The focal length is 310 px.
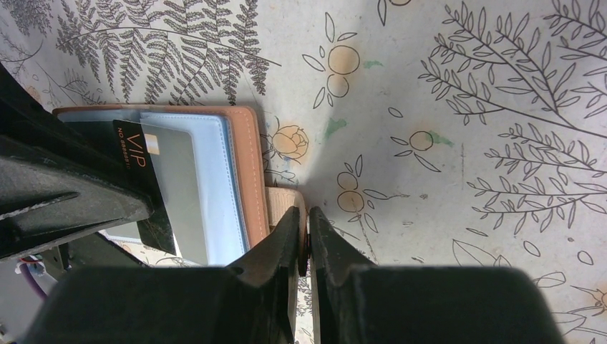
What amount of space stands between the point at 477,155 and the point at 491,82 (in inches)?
0.99

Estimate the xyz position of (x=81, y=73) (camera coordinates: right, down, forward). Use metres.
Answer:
(-0.142, -0.065, 0.194)

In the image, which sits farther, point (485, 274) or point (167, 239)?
point (167, 239)

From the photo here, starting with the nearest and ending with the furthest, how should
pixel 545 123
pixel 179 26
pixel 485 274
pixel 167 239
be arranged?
pixel 485 274 → pixel 545 123 → pixel 179 26 → pixel 167 239

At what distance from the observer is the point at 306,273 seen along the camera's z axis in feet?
0.413

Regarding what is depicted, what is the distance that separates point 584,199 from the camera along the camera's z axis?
0.333 ft

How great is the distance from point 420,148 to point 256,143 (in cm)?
7.2

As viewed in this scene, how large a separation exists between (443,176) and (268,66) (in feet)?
0.281

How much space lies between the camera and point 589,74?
90 mm

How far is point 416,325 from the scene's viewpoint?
0.030 m

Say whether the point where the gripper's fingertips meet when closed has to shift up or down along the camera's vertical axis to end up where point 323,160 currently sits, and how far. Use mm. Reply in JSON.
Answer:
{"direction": "up", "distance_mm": 25}

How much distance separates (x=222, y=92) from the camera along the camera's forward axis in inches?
5.94

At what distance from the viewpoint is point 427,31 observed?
10.4cm

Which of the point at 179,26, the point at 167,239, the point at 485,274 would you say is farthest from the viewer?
the point at 167,239

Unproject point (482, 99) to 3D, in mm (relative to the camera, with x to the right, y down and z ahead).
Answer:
(60, -26, 104)

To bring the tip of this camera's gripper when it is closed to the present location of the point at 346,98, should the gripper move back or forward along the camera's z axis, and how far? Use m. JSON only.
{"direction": "back", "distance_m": 0.025}

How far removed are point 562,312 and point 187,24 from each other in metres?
0.200

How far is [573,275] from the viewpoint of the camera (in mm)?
112

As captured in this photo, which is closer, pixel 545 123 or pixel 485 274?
pixel 485 274

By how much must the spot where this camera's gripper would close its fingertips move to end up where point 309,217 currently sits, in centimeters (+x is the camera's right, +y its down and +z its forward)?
(0.2, 0.0, -1.6)

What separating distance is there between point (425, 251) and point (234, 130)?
101mm

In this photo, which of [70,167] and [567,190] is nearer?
[567,190]

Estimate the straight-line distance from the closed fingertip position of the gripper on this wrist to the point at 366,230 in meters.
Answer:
0.030

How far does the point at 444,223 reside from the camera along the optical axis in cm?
12.6

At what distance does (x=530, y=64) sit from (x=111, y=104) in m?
0.211

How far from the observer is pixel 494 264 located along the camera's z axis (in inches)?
4.84

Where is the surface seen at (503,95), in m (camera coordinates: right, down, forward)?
(0.065, -0.026, 0.101)
